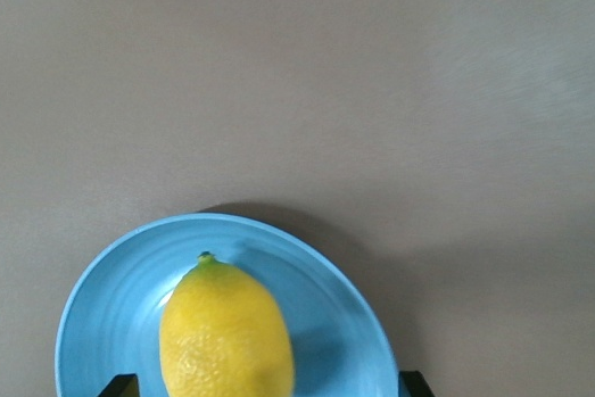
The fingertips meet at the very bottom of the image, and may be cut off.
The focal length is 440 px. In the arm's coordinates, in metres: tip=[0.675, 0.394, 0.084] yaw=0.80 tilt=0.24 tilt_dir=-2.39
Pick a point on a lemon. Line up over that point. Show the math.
Lemon: at (226, 349)
Spot straight below the gripper: (310, 316)
Offset right in the image ≈ -0.025 m
Offset up in the image ≈ 0.002 m
Image right, in the arm's axes = (cos(yaw), sin(yaw)) = (cos(0.80), sin(0.80)) = (0.697, 0.717)
Image up, in the arm's axes = (-sin(yaw), cos(yaw)) = (-0.717, 0.697)
Move = offset right × image right + offset up × image up = -0.025 × (0.697, 0.717) + 0.002 × (-0.717, 0.697) = (-0.019, -0.017) m
Target = tip + move = (0.675, 0.394) + (-0.019, -0.017) = (0.656, 0.377) m
Length of the move = √((-0.019)² + (-0.017)²) = 0.025 m
Lined up to begin with (within 0.02 m)? 0.025 ≥ 0.02, so no
